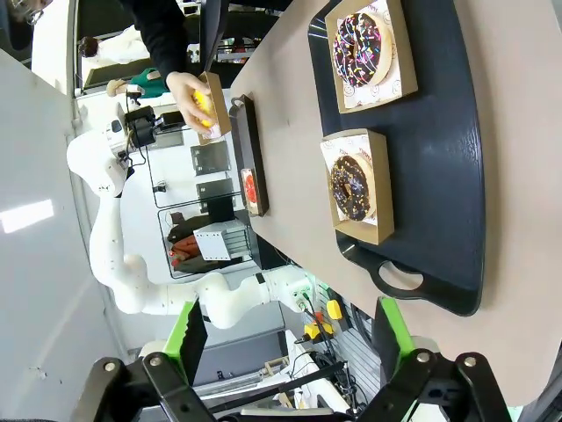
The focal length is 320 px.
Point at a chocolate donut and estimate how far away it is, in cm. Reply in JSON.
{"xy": [352, 178], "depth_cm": 42.0}
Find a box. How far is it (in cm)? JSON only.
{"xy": [399, 83], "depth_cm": 29.8}
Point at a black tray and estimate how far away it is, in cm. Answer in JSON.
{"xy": [430, 127], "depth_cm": 30.3}
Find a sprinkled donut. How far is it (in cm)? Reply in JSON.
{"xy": [362, 50], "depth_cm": 32.4}
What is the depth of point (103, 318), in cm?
349.9
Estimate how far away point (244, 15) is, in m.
2.164
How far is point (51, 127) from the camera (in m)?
2.823
